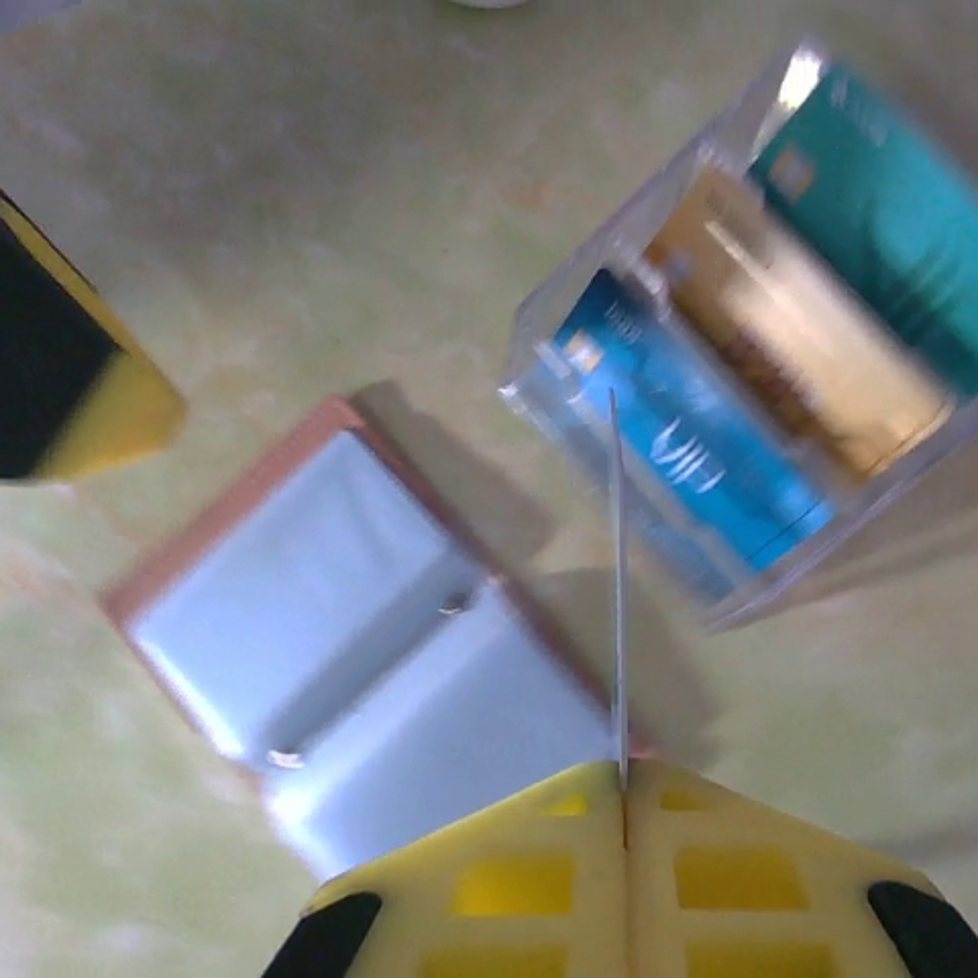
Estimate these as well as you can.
Relative to the gold card located at (754, 290), where is the teal credit card located at (854, 178) along the camera's left/right, up/down and forward/back axes? I need it in millimetres.
=> right 23 millimetres, up 26 millimetres and back 10 millimetres
Is the width of the gold card located at (754, 290) smaller than 20 millimetres? (yes/no)
=> no
